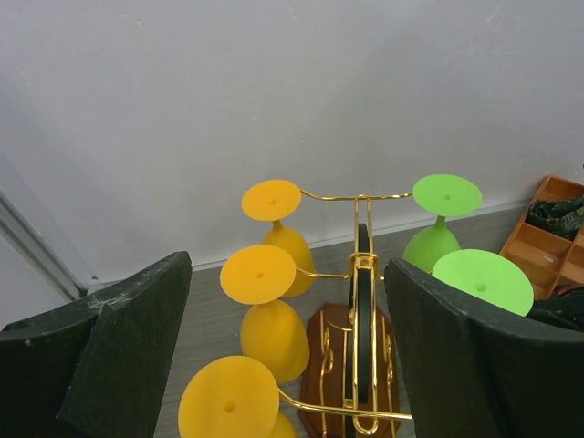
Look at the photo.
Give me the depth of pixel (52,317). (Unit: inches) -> 3.2 in
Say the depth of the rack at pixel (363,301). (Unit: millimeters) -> 300 mm
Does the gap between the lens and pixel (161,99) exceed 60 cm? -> Nope
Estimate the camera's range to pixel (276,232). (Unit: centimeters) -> 48.5 cm
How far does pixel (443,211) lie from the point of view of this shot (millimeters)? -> 394 mm
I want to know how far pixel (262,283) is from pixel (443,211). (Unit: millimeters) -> 215 mm
